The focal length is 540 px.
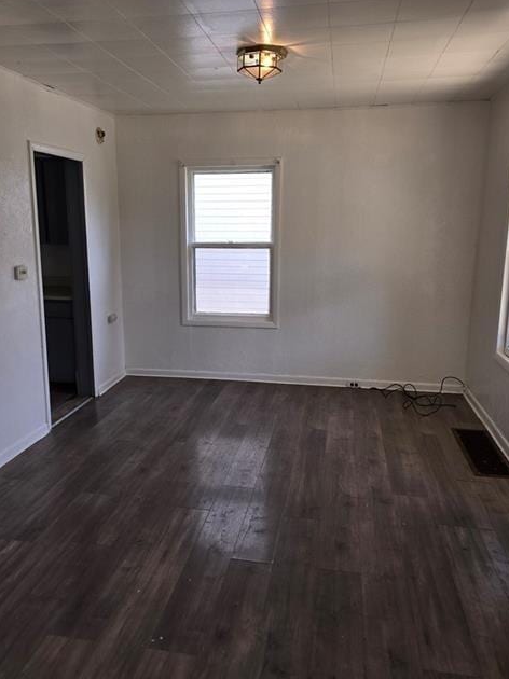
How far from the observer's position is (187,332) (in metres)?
5.35

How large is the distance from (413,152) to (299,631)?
13.0ft

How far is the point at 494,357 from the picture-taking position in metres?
4.04

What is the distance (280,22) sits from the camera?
2.62 m

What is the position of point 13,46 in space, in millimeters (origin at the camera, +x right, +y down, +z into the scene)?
(-1318, -1600, 2966)

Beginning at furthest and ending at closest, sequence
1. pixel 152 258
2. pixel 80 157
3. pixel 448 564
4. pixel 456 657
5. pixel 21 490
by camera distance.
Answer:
pixel 152 258
pixel 80 157
pixel 21 490
pixel 448 564
pixel 456 657

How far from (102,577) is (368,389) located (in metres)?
3.28

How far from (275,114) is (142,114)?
3.96 feet

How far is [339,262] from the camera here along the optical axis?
4.96 meters

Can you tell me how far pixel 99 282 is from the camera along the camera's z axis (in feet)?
15.9

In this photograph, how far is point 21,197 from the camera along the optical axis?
3.55 meters

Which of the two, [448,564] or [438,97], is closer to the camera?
[448,564]

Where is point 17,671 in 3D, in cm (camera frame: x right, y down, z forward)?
(-82, 115, 183)

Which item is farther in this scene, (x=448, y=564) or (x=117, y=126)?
(x=117, y=126)

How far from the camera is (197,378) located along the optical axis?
5.38 meters

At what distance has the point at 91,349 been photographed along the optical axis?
15.6 feet

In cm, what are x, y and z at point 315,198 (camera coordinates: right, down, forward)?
(54, -126, 490)

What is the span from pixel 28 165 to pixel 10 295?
893 mm

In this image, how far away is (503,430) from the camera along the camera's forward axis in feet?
12.4

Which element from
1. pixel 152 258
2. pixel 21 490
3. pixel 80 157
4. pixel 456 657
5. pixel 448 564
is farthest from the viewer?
pixel 152 258

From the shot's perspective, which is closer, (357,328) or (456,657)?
(456,657)

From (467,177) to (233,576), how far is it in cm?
383

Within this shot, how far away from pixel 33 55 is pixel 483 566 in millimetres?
3581
